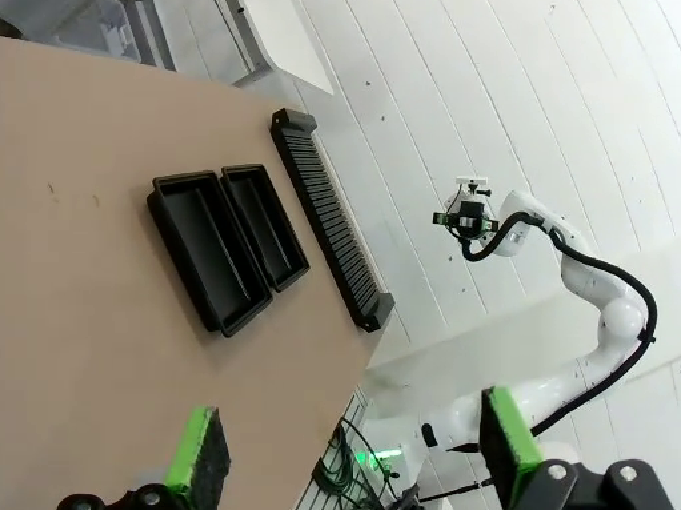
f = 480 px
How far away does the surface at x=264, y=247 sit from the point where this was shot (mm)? about 718 millimetres
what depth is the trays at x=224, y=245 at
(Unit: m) about 0.615 metres
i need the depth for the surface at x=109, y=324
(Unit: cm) about 39.4 centimetres
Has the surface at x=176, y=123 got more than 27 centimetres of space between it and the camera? yes
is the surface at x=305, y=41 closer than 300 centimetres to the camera yes
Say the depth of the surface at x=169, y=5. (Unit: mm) about 2201 millimetres
